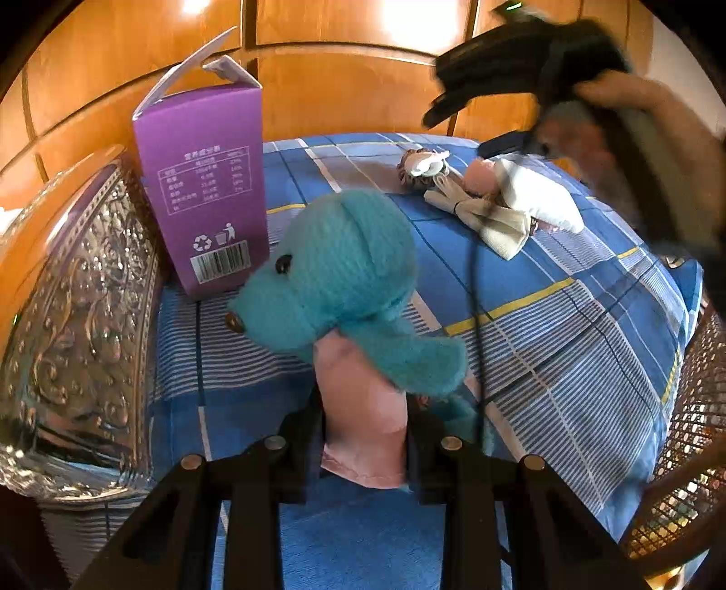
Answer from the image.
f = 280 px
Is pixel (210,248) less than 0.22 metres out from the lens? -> Yes.
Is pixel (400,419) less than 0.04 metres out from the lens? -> No.
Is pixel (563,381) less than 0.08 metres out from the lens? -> No.
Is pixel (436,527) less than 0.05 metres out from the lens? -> No.
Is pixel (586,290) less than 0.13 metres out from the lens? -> No.
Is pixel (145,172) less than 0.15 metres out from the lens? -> Yes.
